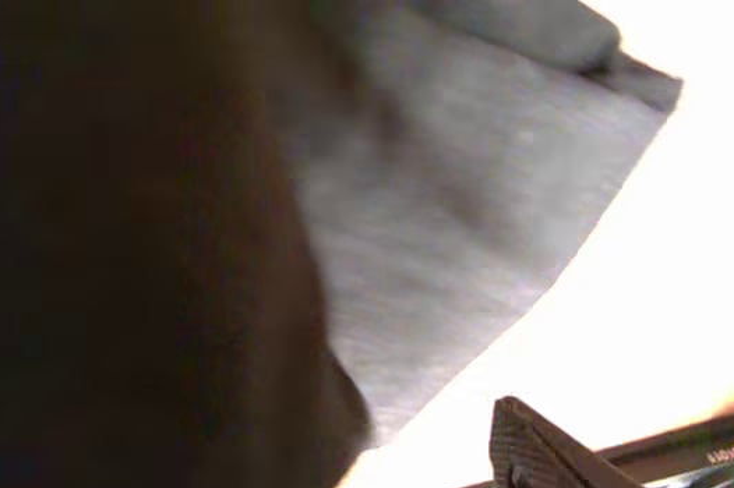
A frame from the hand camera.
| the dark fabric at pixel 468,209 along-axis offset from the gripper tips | 7 centimeters |
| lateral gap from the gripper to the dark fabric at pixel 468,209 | Right 4 centimeters |
